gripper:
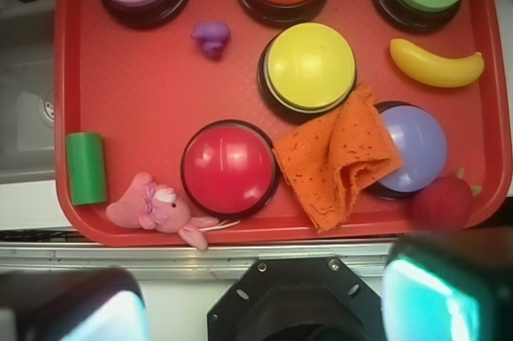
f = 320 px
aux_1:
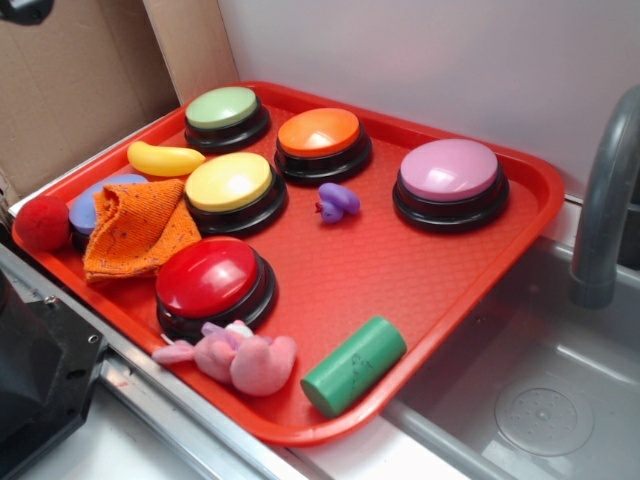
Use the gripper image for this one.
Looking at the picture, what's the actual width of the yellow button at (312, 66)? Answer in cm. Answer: about 8.1 cm
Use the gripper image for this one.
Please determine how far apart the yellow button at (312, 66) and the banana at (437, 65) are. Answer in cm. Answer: about 11.4 cm
